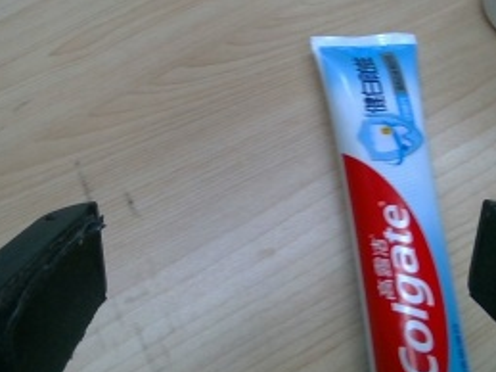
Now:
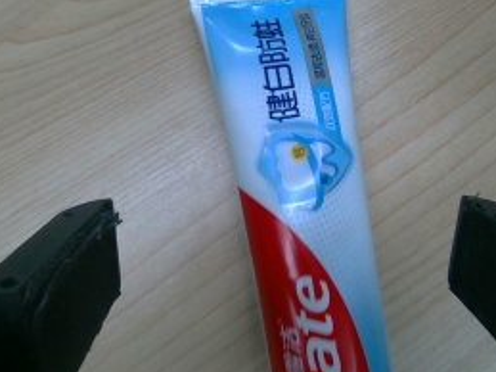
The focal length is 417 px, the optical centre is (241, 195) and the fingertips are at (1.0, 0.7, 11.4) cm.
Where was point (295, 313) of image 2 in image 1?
[383, 229]
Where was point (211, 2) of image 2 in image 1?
[326, 45]
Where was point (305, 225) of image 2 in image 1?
[390, 173]
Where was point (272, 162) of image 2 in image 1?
[367, 135]
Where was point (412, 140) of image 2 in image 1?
[463, 143]
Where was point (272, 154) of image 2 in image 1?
[367, 130]
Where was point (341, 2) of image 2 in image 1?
[413, 51]
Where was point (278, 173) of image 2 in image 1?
[371, 142]
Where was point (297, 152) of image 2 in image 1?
[385, 130]
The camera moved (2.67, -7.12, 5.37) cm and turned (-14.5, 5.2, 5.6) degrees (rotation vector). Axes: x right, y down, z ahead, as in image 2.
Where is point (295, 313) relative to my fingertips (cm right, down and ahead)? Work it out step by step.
In image 1: (383, 229)
Lens distortion: small
Corrected for the turn = (383, 229) rotated by (14.5, -5.2, -5.6) degrees = (341, 111)
Parallax in y = 111 - 313 = -202 px
Pixels from centre = 111 - 195 = -84 px
Depth = (focal length * move down - pixels from centre * move ahead) / parallax = (417 * (-7.12) - (-84) * 5.37) / (-202) = (-2969.04 - (-451.08)) / (-202) = -2517.96 / (-202) = 12.5 cm
Right of the camera = (x - centre x) * depth / focal length = (295 - 241) * 12.5 / 417 = 1.6 cm
Down from the camera = (y - centre y) * depth / focal length = (313 - 195) * 12.5 / 417 = 3.5 cm
From the fingertips = (right, down, depth) - fingertips = (1.6, 3.5, 12.5) - (1.0, 0.7, 11.4) = (0.6, 2.8, 1.1) cm
Is that point where the fingertips would close? no
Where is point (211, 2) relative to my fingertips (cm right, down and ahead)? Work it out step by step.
In image 1: (326, 45)
Lens distortion: small
Corrected for the turn = (326, 45) rotated by (14.5, -5.2, -5.6) degrees = (274, -93)
Parallax in y = -93 - 2 = -95 px
Pixels from centre = -93 - 195 = -288 px
Depth = (focal length * move down - pixels from centre * move ahead) / parallax = (417 * (-7.12) - (-288) * 5.37) / (-95) = (-2969.04 - (-1546.56)) / (-95) = -1422.48 / (-95) = 15.0 cm
Right of the camera = (x - centre x) * depth / focal length = (211 - 241) * 15.0 / 417 = -1.1 cm
Down from the camera = (y - centre y) * depth / focal length = (2 - 195) * 15.0 / 417 = -6.9 cm
From the fingertips = (right, down, depth) - fingertips = (-1.1, -6.9, 15.0) - (1.0, 0.7, 11.4) = (-2.1, -7.6, 3.6) cm
Is that point where the fingertips would close? no
